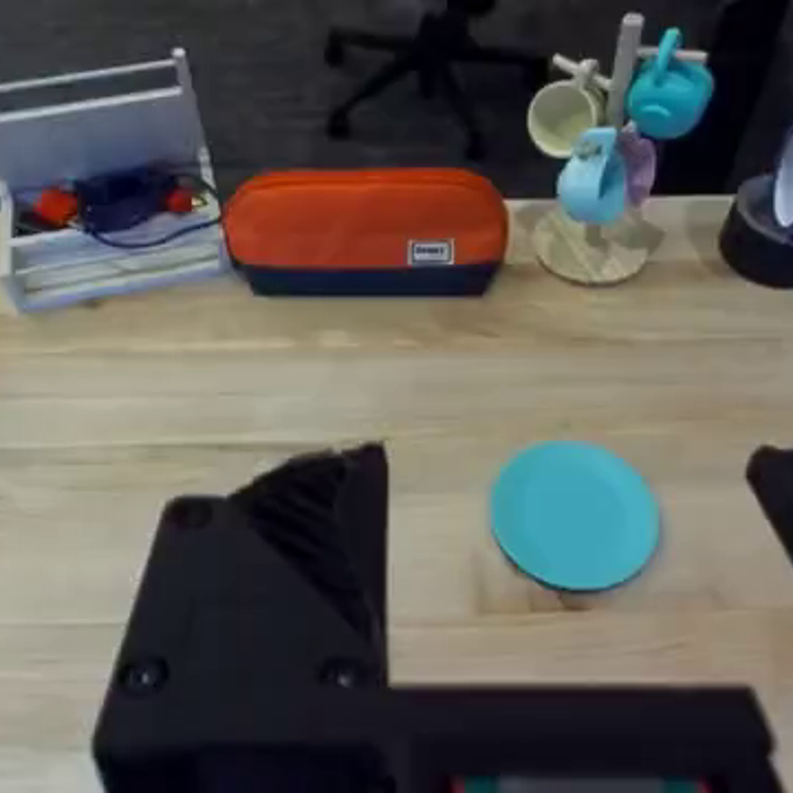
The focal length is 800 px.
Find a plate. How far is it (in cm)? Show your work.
Pixel: (573, 498)
Edges: (492, 515), (657, 515)
Apparent size = 657 − 492 = 165 px
Actual size ≈ 11.3 cm
Distance = focal length × actual size / apparent size = 800 × 11.3 / 165 = 54.8 cm
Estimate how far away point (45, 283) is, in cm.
69.0
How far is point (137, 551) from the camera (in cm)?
55.0
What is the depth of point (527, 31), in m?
2.27
